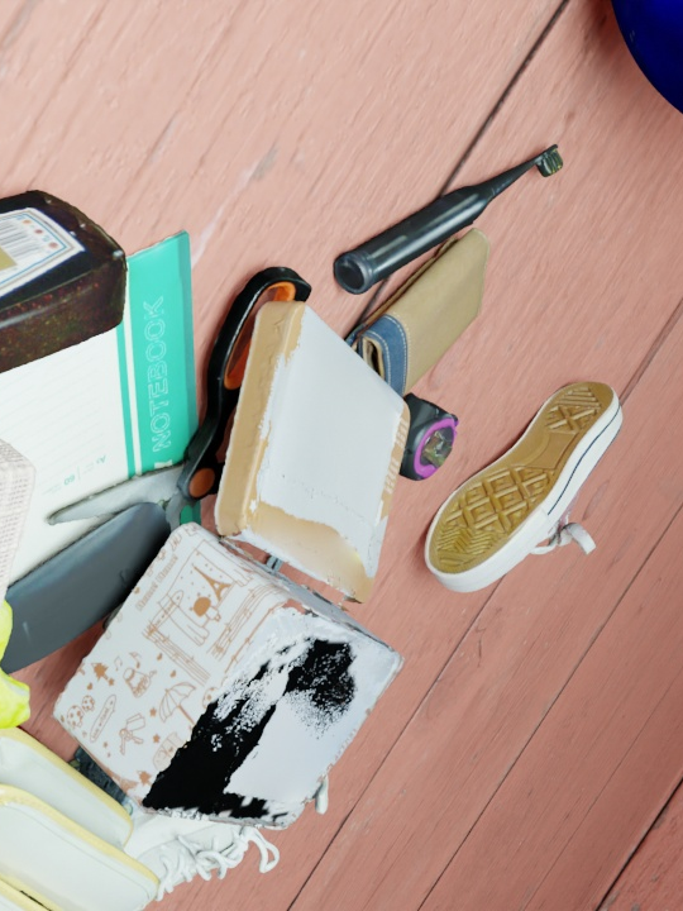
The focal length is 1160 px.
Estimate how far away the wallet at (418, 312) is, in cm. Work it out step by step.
Endpoints: (488, 242), (370, 367)
True size ≈ 11.2 cm
Apparent size = sqrt((488 - 370)^2 + (367 - 242)^2) = 172 px
Depth = focal length * true size / apparent size = 1160 * 11.2 / 172 = 75.5 cm
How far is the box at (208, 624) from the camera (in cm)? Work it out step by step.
Endpoints: (374, 372), (148, 811)
True size ≈ 27.4 cm
Apparent size = sqrt((374 - 148)^2 + (811 - 372)^2) = 494 px
Depth = focal length * true size / apparent size = 1160 * 27.4 / 494 = 64.3 cm
